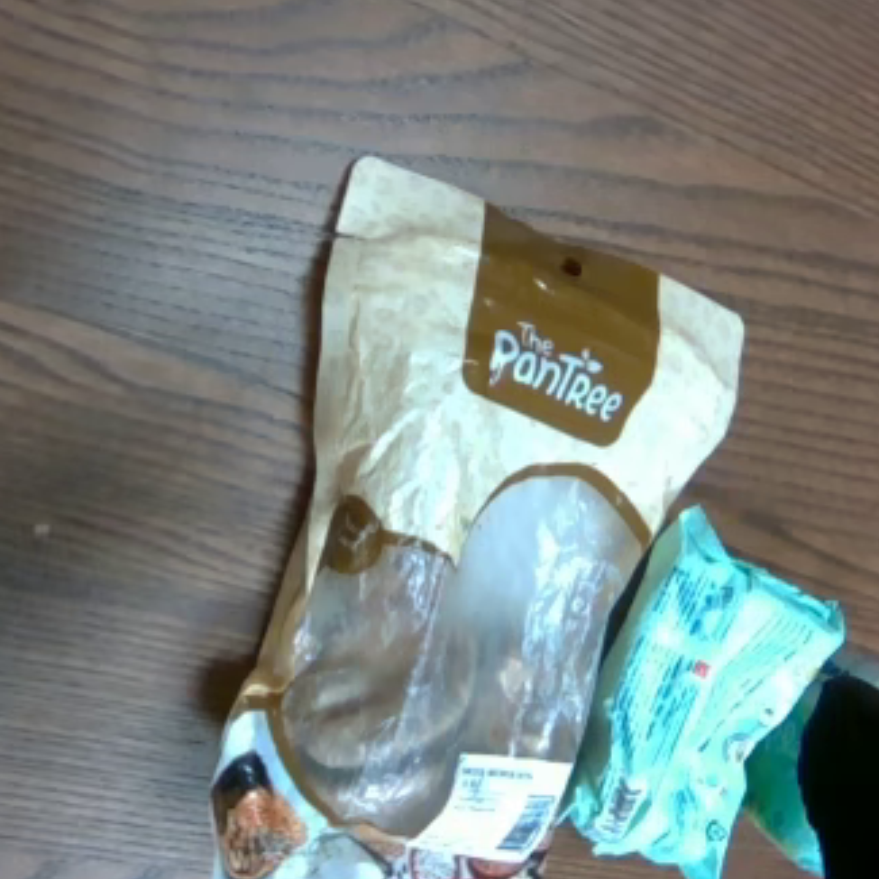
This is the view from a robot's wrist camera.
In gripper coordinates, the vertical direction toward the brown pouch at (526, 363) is down.
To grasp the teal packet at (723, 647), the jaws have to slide right.
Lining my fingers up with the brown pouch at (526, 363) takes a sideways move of 1.9 in right.
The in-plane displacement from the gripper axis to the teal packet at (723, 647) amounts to 4.8 in right and 5.2 in down.
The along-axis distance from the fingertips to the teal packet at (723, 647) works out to 6.3 in.
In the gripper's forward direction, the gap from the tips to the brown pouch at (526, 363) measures 6.7 in.
